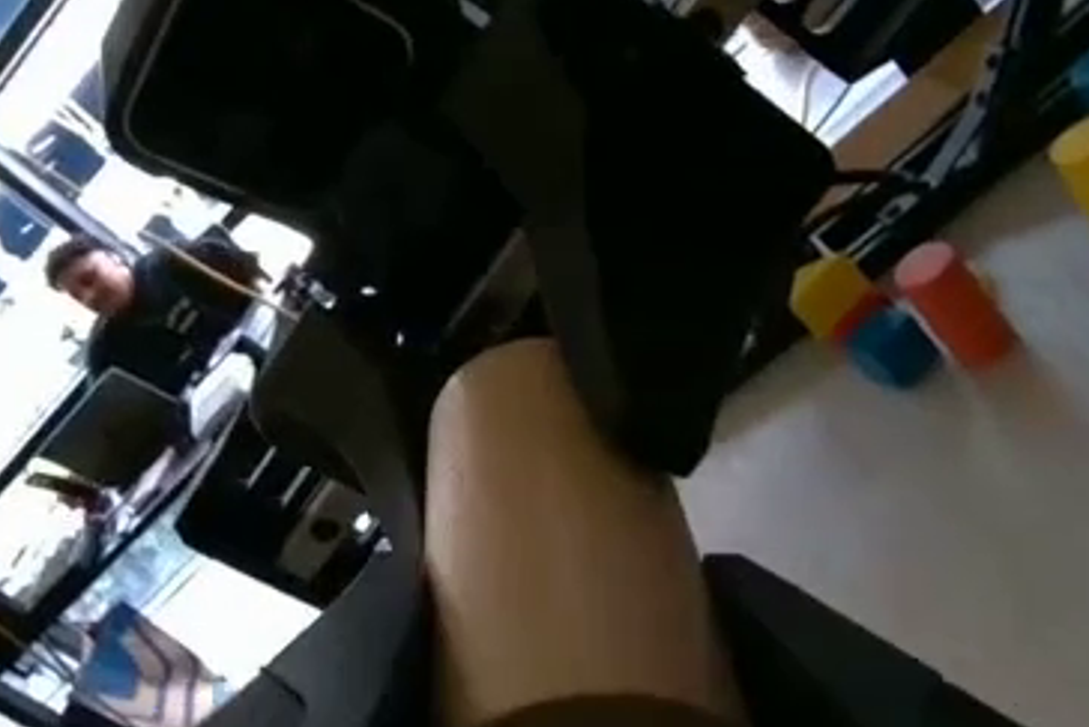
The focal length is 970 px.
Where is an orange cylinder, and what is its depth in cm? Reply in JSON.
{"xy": [934, 279], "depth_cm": 45.1}
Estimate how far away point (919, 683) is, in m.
0.073
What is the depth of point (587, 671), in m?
0.076
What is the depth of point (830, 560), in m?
0.471
